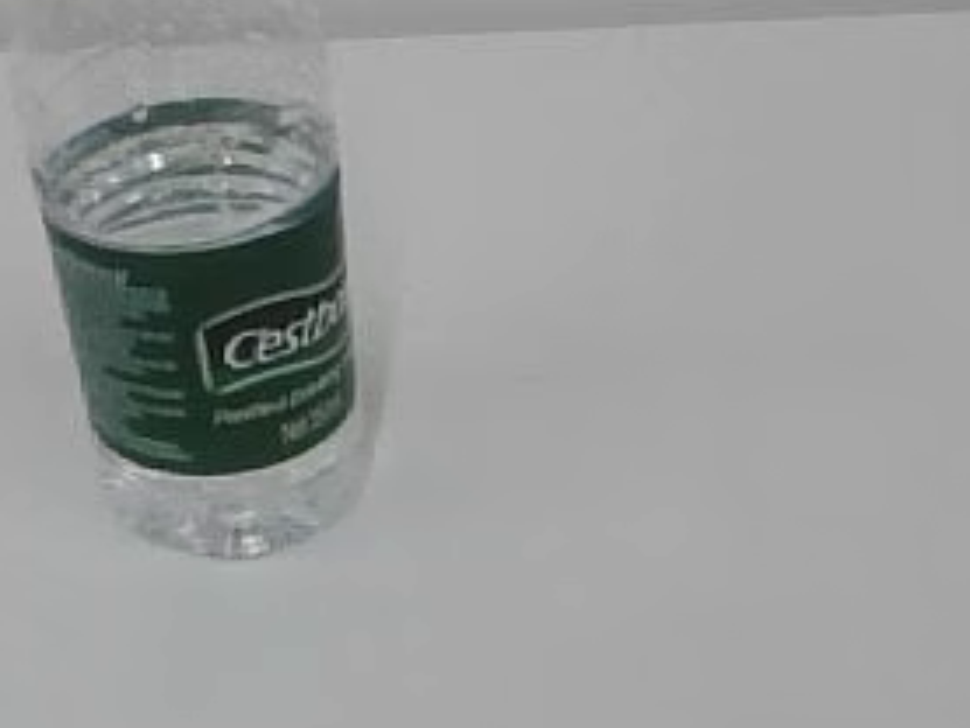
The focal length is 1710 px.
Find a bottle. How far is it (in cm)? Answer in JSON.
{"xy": [166, 71], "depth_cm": 31.1}
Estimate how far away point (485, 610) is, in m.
0.357
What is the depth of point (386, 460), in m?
0.398
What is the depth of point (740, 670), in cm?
33.8
